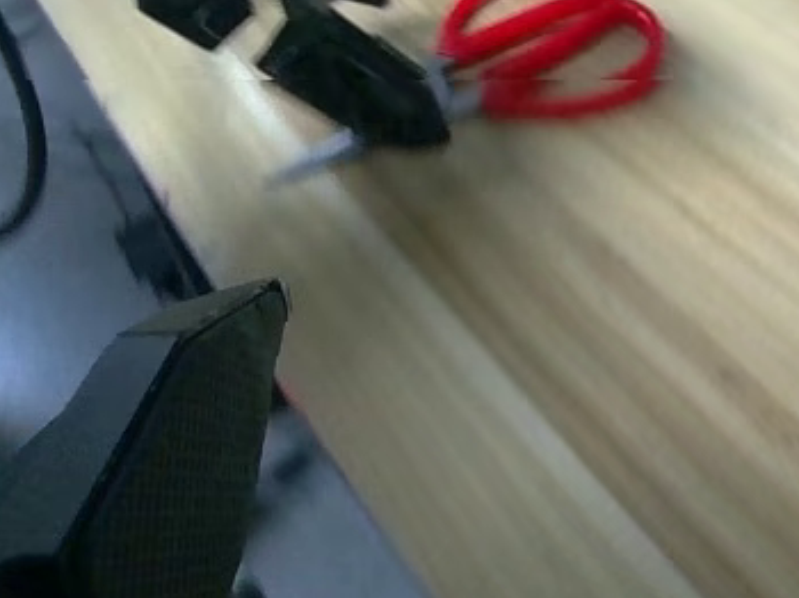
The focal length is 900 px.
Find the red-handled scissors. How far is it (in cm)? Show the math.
Position in the image: (514, 55)
Edges: (438, 38), (662, 34)
Size in pixels = √((662 - 438)² + (38 - 34)²) = 224 px
Actual size ≈ 9.0 cm
Depth = focal length · actual size / size in pixels = 900 · 9.0 / 224 = 36.2 cm
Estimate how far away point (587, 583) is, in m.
0.23
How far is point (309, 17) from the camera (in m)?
0.28
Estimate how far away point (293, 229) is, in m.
0.31
